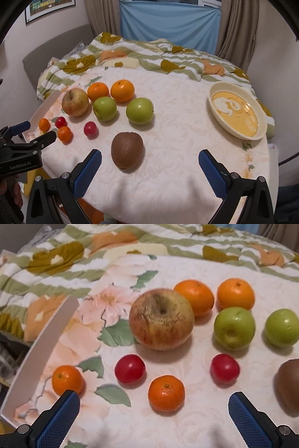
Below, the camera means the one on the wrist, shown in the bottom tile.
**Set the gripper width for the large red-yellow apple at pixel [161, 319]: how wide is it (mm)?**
Approximately 69 mm

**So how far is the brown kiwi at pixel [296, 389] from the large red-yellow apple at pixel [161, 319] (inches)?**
Approximately 6.6 in

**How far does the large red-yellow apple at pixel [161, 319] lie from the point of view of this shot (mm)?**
Approximately 175 mm

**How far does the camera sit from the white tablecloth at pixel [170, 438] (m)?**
Approximately 0.152 m

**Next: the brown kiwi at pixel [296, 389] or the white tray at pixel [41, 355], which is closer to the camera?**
The brown kiwi

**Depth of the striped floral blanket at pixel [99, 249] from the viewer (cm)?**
Approximately 77.1 cm

